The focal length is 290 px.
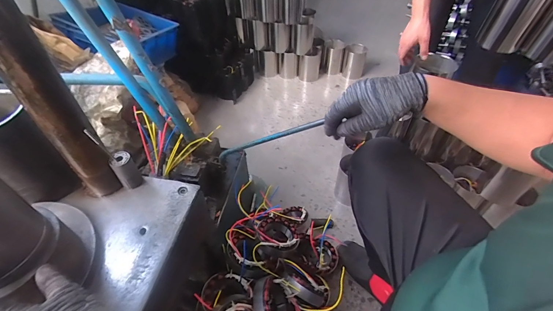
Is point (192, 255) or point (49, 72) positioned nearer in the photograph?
point (49, 72)

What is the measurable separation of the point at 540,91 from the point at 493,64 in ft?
0.79

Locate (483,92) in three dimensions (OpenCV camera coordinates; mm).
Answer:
(301, -92, 418)

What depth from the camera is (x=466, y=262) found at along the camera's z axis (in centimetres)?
34.8

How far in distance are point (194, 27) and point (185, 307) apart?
1.11 meters

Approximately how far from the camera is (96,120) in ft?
2.37

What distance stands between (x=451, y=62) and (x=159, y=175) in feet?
2.92

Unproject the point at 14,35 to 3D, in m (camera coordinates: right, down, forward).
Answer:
(-0.330, -0.151, 0.362)

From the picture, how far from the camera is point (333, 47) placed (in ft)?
5.47

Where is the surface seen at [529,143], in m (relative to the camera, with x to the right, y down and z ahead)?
(0.353, -0.017, 0.401)

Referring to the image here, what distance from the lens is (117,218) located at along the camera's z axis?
52.8 centimetres

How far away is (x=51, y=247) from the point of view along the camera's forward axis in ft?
1.30

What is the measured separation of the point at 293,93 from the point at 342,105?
3.804 feet

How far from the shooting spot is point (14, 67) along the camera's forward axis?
371 millimetres

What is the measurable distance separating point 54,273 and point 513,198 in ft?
3.63

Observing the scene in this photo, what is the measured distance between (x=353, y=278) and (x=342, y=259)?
59 millimetres

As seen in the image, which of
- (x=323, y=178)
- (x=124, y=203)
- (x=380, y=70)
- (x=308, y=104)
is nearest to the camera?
(x=124, y=203)

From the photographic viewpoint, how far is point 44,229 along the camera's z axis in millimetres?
409

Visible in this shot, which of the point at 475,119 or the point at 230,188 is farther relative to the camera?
the point at 230,188

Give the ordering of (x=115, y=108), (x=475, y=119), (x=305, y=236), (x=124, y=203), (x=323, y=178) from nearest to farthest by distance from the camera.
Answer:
(x=475, y=119) → (x=124, y=203) → (x=115, y=108) → (x=305, y=236) → (x=323, y=178)

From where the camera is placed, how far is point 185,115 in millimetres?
1200

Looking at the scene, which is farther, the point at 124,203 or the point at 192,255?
the point at 192,255

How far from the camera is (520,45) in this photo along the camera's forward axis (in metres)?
0.81
